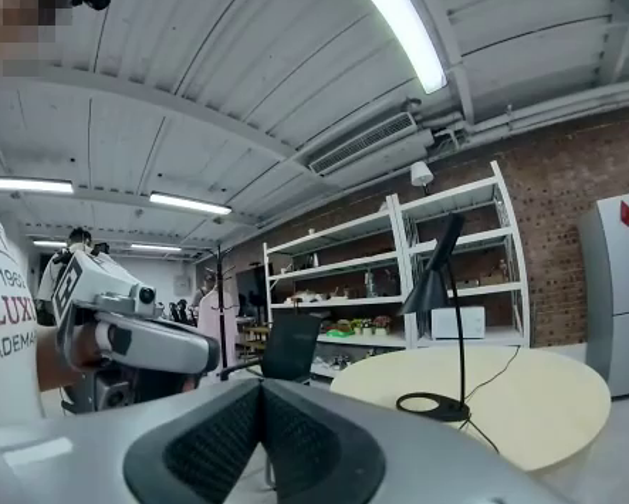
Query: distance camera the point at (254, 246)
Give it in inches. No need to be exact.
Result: Around 176 in
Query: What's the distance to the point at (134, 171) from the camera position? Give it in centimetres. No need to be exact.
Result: Around 214 cm
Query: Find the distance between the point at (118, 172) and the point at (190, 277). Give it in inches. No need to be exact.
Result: Around 146 in
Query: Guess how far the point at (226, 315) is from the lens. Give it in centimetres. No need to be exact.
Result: Around 207 cm
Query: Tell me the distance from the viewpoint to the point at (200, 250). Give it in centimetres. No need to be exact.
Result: Around 506 cm
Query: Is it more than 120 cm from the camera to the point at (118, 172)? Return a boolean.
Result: True
